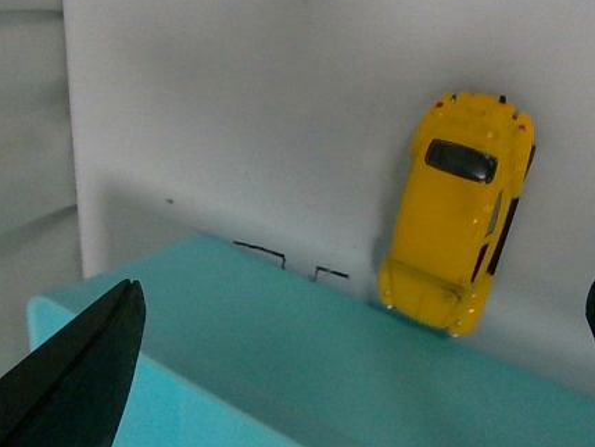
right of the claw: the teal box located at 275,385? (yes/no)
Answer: no
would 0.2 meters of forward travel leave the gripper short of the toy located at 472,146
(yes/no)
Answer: no
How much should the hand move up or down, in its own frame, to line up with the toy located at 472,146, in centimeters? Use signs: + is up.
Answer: -2.8
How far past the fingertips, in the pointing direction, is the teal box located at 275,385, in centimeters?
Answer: 6.4
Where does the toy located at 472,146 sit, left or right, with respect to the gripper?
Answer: right
